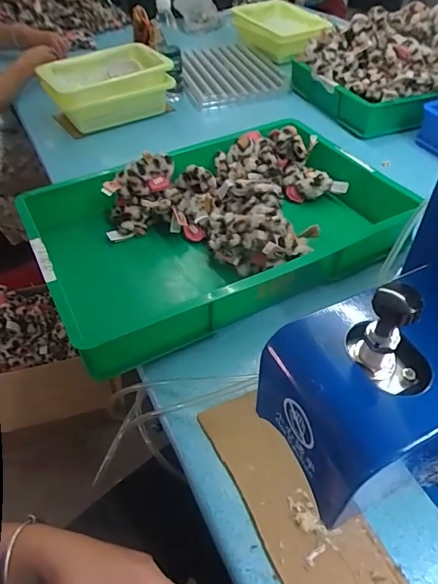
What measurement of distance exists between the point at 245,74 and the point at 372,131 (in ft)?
1.515

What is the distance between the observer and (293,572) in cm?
39.2

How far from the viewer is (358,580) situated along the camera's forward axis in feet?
1.270

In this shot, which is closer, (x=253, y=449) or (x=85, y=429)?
(x=253, y=449)

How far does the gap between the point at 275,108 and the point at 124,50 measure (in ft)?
1.405

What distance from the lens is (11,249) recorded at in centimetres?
152.2

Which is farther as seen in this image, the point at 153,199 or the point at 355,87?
the point at 355,87

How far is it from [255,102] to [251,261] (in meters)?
0.679

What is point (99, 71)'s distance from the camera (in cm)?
114.5

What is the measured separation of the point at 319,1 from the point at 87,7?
1031mm

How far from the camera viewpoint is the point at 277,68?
1335mm

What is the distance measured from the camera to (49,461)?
1.208 m

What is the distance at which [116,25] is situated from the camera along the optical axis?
5.728 feet

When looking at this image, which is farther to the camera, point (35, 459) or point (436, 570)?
point (35, 459)

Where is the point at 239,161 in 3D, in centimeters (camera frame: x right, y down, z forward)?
(3.9, -24.7, 80.8)

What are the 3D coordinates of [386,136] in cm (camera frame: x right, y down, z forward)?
(38.5, -35.9, 98.5)

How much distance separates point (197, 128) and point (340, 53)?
38.7 cm

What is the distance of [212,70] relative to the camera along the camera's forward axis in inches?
49.61

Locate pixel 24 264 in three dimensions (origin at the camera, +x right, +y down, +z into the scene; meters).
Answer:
(-0.713, -0.099, 1.565)

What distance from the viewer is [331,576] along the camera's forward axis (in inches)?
15.35

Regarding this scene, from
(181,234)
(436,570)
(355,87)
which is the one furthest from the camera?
(355,87)

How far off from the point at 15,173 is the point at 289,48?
94.8cm

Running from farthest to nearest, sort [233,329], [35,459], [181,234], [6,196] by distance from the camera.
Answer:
1. [6,196]
2. [35,459]
3. [181,234]
4. [233,329]
